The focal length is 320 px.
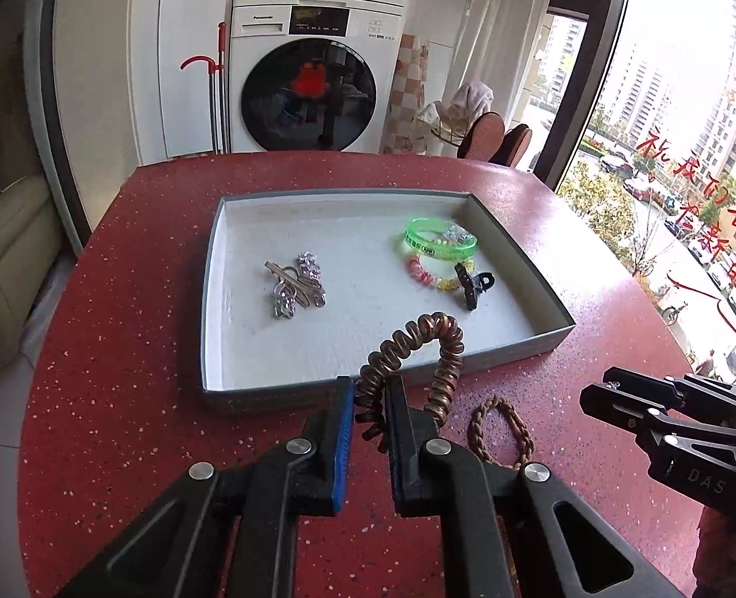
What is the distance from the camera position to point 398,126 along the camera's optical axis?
3.979 feet

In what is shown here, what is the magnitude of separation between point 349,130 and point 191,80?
64.8 cm

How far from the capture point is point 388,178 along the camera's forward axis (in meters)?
0.432

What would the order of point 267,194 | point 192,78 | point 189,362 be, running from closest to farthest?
1. point 189,362
2. point 267,194
3. point 192,78

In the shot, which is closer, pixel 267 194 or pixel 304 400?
pixel 304 400

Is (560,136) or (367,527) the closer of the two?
(367,527)

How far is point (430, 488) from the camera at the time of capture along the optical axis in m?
0.068

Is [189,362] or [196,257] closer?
[189,362]

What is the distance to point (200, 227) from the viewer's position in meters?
0.306

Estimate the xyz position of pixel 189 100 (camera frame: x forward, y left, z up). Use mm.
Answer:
(839, 638, 712)

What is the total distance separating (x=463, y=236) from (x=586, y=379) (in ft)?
0.626

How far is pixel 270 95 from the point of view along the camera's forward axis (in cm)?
92.3

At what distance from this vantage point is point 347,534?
14.5cm

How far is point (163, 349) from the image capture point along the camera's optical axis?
0.673 feet

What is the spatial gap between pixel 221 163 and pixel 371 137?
0.940m

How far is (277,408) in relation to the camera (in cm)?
18.7

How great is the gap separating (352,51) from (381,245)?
99.3cm

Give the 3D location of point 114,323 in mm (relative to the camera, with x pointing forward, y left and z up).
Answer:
(210, 220, -20)

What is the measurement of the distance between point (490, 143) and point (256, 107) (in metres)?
0.808

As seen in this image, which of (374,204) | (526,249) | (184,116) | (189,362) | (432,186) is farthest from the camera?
(184,116)

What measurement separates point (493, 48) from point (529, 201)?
0.838 m

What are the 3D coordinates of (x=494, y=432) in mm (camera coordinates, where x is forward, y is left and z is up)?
(201, -91, -95)

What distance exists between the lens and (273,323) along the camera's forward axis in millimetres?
234
